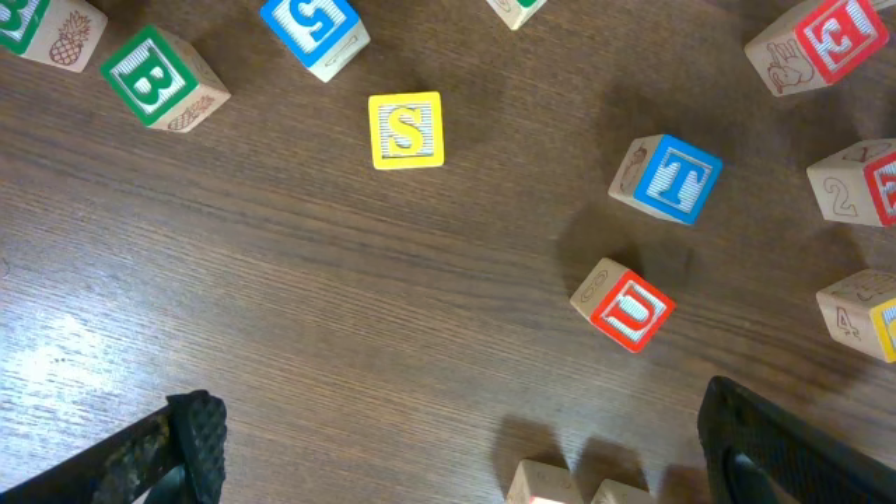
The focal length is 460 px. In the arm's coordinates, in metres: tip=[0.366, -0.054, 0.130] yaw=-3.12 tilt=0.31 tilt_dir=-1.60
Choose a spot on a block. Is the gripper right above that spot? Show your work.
Block: at (160, 76)
Where the gripper would land: (442, 279)
Offset right in the image ≈ -0.117 m
Offset up in the image ≈ 0.092 m
Image right, in the arm's axes = (cos(yaw), sin(yaw)) = (cos(-3.12), sin(-3.12)) = (-1.000, -0.022)
Image up, in the arm's axes = (-sin(yaw), cos(yaw)) = (0.022, -1.000)
Move = offset right × image right + offset up × image up = -0.117 × (-1.000, -0.022) + 0.092 × (0.022, -1.000) = (0.119, -0.089) m
New position = tip + move = (0.366, -0.054) + (0.119, -0.089) = (0.485, -0.143) m
Length of the move = √(0.119² + (-0.089)²) = 0.149 m
Lined up (within 0.02 m)? 0.149 ≥ 0.02, so no
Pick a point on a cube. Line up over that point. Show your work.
Cube: at (667, 175)
Where the gripper would land: (442, 279)
Offset right in the image ≈ 0.096 m
Offset up in the image ≈ 0.053 m
Image right, in the arm's axes = (cos(yaw), sin(yaw)) = (cos(-3.12), sin(-3.12)) = (-1.000, -0.022)
Image up, in the arm's axes = (-sin(yaw), cos(yaw)) = (0.022, -1.000)
Move = offset right × image right + offset up × image up = 0.096 × (-1.000, -0.022) + 0.053 × (0.022, -1.000) = (-0.095, -0.055) m
New position = tip + move = (0.366, -0.054) + (-0.095, -0.055) = (0.271, -0.109) m
Length of the move = √((-0.095)² + (-0.055)²) = 0.110 m
Lined up already (within 0.02 m)? 0.110 ≥ 0.02, so no
